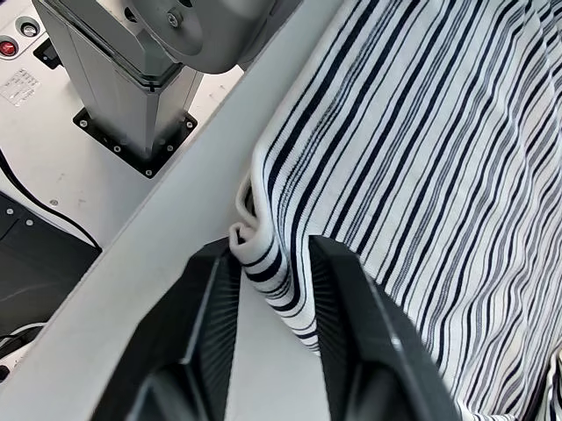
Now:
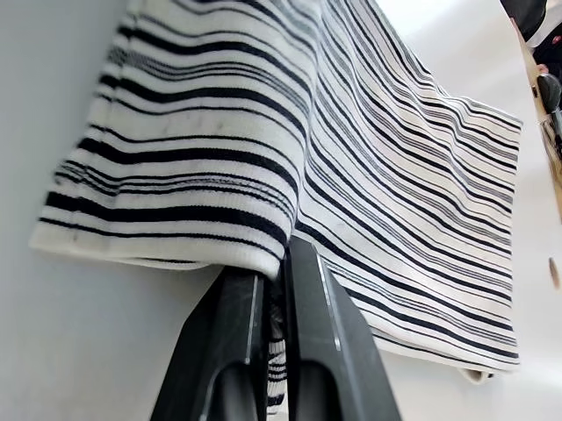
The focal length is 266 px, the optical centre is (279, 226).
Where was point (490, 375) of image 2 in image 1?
out of view
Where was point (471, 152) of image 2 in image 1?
out of view
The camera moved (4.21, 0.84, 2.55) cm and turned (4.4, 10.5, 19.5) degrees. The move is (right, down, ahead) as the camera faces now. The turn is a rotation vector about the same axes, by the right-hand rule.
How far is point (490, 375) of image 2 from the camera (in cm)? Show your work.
Match in image 1: out of view, so can't triangulate
Depth by eye ≈ 17.3 cm
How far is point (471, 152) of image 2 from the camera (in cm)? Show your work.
Match in image 1: out of view, so can't triangulate
Depth by eye ≈ 21.7 cm
